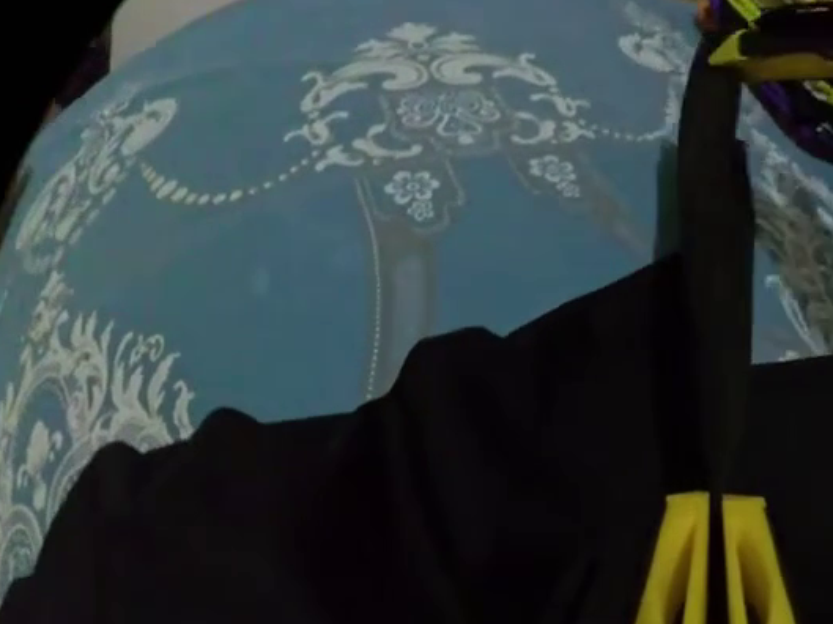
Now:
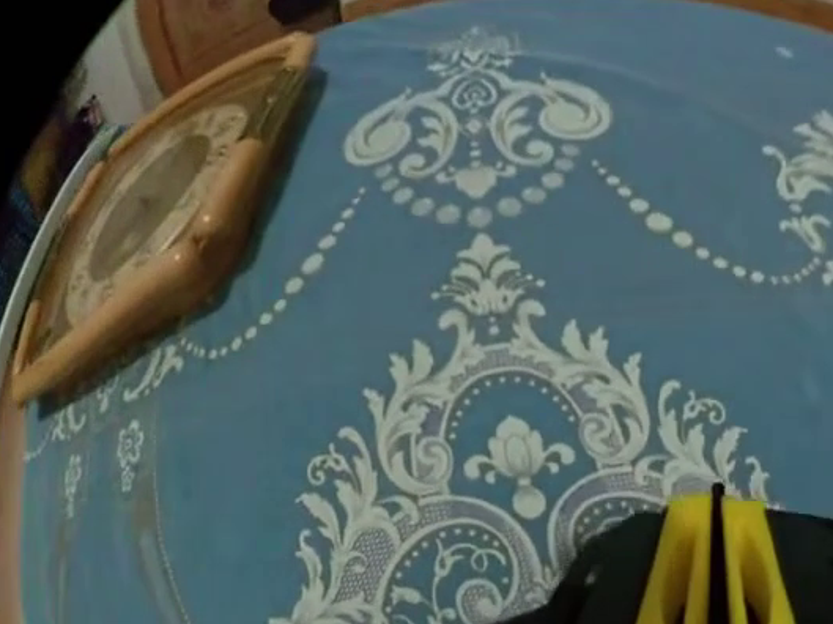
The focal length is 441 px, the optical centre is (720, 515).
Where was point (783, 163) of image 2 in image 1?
[319, 81]
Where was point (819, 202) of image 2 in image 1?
[346, 100]
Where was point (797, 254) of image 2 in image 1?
[293, 156]
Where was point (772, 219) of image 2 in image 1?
[280, 136]
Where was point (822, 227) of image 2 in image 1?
[337, 121]
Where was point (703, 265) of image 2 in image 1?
[188, 209]
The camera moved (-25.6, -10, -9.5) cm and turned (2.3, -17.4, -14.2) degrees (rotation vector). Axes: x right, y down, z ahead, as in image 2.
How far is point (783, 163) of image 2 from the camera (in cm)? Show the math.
In image 1: (319, 81)
Lens distortion: too large to triangulate
Depth by eye ≈ 36.2 cm
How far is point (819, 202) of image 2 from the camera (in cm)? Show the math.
In image 1: (346, 100)
Lens distortion: too large to triangulate
Depth by eye ≈ 37.0 cm
